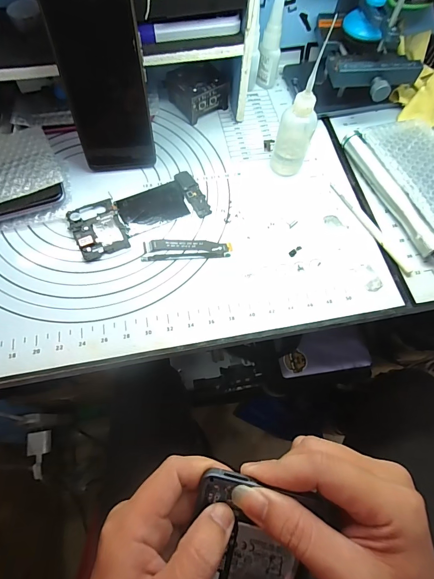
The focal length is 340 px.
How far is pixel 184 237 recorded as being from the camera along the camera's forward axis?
1.171ft

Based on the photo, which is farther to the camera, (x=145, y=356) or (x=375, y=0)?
(x=375, y=0)

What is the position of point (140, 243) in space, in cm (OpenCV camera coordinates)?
(-8.0, -4.8, 35.0)

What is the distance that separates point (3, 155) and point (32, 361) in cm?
22.3

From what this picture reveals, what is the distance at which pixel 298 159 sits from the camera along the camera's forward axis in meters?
0.38

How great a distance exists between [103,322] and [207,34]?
0.30m

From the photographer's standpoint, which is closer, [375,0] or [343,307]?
[343,307]

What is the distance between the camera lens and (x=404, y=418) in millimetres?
499

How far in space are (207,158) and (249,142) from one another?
0.06m

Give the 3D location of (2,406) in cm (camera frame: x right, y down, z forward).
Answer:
(-42.0, 22.9, 66.2)

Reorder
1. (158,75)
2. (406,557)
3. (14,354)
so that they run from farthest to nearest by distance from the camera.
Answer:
(158,75) > (14,354) > (406,557)

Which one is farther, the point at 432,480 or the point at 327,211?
the point at 432,480

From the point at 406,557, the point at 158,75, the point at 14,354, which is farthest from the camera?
the point at 158,75

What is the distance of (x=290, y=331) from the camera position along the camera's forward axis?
0.32m

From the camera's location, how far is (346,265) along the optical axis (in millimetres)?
351

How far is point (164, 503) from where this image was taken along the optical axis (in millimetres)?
194

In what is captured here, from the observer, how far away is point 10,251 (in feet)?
1.12

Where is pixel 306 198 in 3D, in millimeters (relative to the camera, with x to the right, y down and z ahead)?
(102, -104, 383)

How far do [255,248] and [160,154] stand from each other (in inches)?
6.40

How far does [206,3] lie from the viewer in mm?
303

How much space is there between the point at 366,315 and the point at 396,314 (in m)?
0.03

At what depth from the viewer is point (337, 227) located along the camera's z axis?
367 mm
